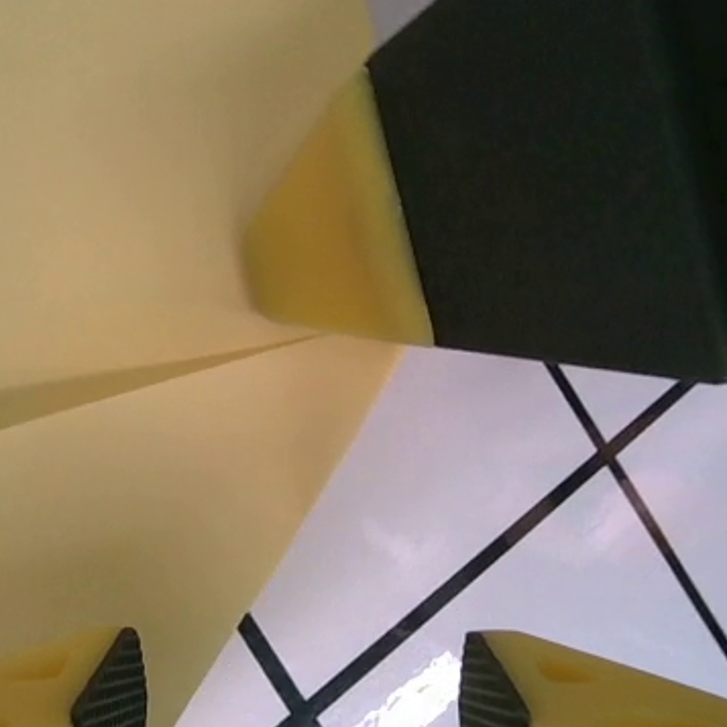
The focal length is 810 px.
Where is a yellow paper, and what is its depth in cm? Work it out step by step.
Location: (143, 510)
Endpoints: (104, 402), (191, 694)
Span in the image = √((191 - 104)² + (694 - 402)²) = 305 px
Real span ≈ 5.7 cm
Depth = focal length × real span / span in the image = 810 × 5.7 / 305 = 15.1 cm
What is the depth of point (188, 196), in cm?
17.4
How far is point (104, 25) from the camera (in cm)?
17.6
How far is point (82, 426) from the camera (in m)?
0.15
